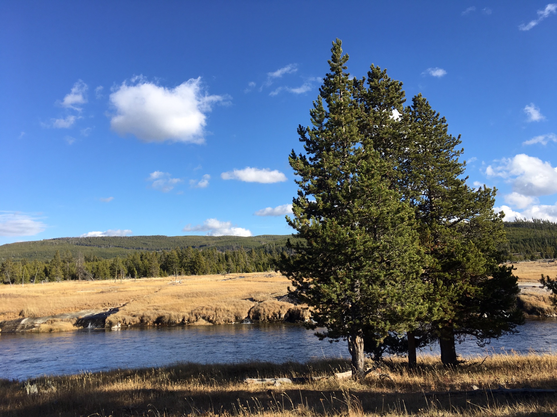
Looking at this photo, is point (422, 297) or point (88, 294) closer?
point (422, 297)

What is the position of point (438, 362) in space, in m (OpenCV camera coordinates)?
(8.85, 8.55, 18.86)

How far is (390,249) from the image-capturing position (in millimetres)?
13508

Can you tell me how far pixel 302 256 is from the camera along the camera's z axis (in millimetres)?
14805

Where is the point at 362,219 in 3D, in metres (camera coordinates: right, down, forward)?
(3.43, 0.47, 13.92)

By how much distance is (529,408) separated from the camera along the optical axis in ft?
25.6

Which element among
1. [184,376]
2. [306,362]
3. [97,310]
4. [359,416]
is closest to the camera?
[359,416]

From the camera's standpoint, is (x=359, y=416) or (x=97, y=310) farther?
(x=97, y=310)

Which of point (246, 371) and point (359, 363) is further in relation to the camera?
point (246, 371)

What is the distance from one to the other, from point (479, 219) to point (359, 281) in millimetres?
8681

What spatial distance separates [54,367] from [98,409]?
1819 cm

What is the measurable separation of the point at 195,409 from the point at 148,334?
31.1 m

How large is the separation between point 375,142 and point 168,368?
17441 millimetres

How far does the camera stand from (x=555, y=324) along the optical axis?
3319 centimetres

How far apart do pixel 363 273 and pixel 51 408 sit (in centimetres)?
1154

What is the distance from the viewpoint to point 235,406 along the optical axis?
10414 millimetres

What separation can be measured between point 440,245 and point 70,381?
63.0 feet

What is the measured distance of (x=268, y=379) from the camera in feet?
48.0

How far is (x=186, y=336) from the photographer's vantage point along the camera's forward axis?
35.3 meters

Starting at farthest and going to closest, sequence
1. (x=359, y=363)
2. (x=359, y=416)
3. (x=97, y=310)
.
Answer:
(x=97, y=310), (x=359, y=363), (x=359, y=416)

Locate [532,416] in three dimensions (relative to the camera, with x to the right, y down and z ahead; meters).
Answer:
(5.25, 4.30, 7.04)

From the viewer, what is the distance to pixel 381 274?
1283 centimetres

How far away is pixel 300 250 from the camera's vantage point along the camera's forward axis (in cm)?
1507
